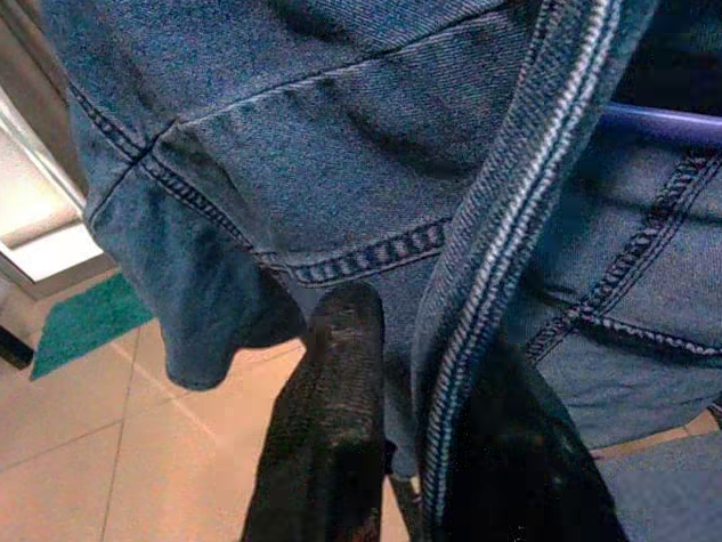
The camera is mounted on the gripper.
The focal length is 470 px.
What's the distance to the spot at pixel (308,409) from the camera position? 0.060 m
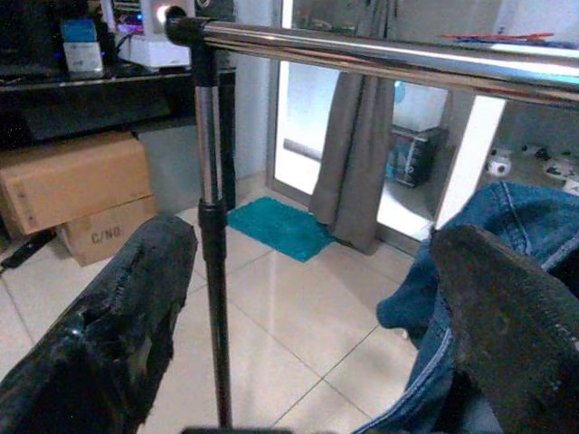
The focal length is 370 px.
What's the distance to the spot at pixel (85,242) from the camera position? 1.288 m
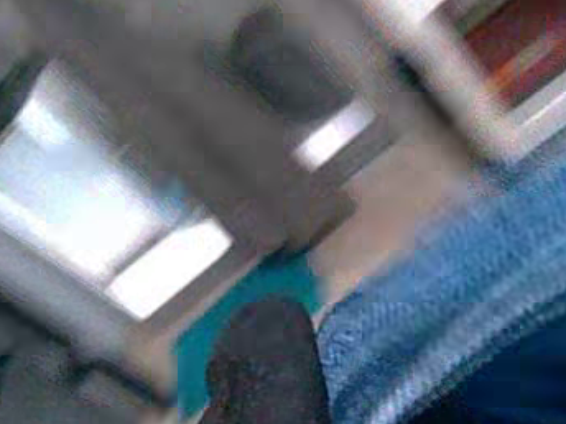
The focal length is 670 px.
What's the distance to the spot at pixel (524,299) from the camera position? 0.063 m
